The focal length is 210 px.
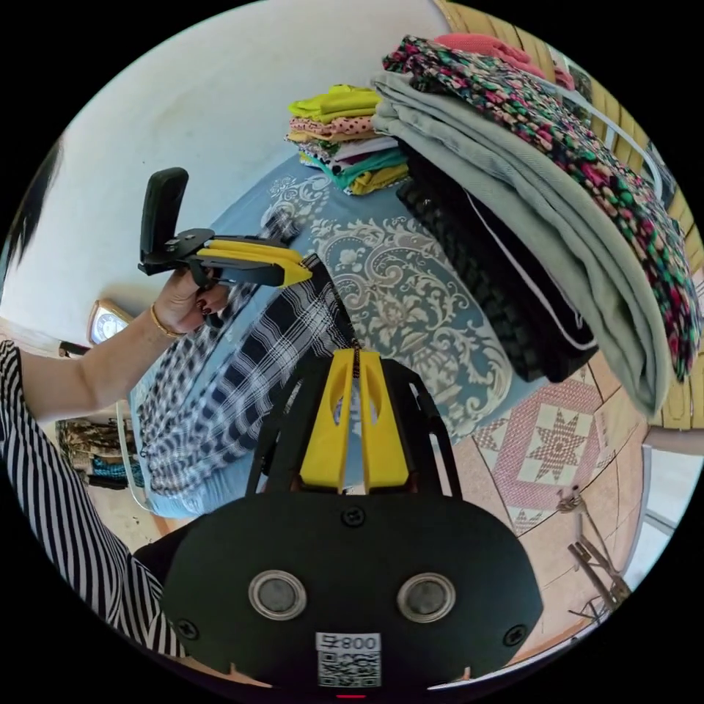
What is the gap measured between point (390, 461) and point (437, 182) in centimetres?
33.5

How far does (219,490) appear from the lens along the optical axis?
37.3 centimetres

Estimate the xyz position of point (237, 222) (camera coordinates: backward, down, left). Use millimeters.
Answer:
(-525, -444, 362)

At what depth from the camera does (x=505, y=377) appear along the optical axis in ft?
0.741

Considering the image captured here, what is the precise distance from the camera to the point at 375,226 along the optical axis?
1.091 ft

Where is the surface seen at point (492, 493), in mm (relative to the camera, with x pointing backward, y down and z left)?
(-596, 528, -564)

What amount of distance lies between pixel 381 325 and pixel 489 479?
0.782 metres

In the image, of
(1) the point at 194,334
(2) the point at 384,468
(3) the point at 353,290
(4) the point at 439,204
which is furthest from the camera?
(1) the point at 194,334

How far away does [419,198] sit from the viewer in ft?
0.785

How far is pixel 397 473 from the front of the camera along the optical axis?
0.200ft

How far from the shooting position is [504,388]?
0.742ft

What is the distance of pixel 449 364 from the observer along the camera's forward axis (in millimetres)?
256

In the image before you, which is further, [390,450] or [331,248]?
[331,248]

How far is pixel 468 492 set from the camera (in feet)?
2.087

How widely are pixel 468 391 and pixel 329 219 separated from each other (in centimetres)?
41.3

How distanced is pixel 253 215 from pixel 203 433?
24.83 inches

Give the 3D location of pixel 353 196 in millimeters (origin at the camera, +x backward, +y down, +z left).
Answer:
(-368, -355, -8)

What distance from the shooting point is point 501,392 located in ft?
0.745

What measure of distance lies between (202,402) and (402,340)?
0.481 m

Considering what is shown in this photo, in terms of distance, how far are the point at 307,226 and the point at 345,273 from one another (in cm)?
18.2

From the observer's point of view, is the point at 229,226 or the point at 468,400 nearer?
the point at 468,400

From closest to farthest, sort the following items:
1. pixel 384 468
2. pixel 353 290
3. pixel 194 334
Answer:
pixel 384 468 → pixel 353 290 → pixel 194 334

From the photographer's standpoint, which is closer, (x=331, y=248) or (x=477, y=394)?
(x=477, y=394)
